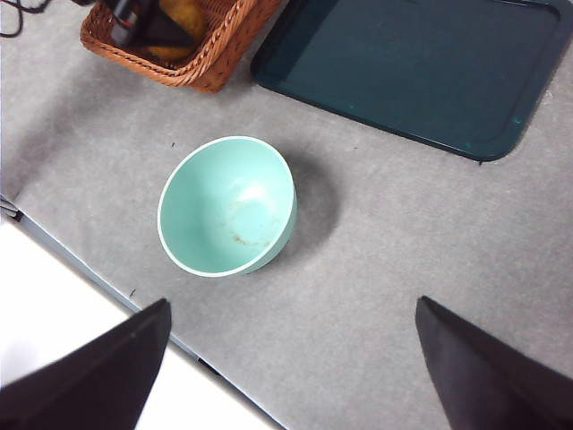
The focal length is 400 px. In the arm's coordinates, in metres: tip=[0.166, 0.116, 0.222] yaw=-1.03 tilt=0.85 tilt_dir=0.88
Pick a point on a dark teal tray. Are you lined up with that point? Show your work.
Dark teal tray: pixel (450, 75)
Going straight down, the gripper lands at: (388, 360)
Error right in the image ≈ 0.075 m
Error up in the image ≈ 0.232 m
Image right, in the arm's axes = (cos(yaw), sin(yaw)) = (cos(-1.03), sin(-1.03)) = (0.515, -0.857)
Image up, in the arm's axes = (-sin(yaw), cos(yaw)) = (0.857, 0.515)
Move = error right × image right + error up × image up = 0.075 × (0.515, -0.857) + 0.232 × (0.857, 0.515) = (0.237, 0.055) m
Target = tip + move = (0.166, 0.116) + (0.237, 0.055) = (0.403, 0.171) m
Distance to move = √(0.237² + 0.055²) = 0.243 m
Lined up (within 0.02 m)? 0.243 ≥ 0.02, so no
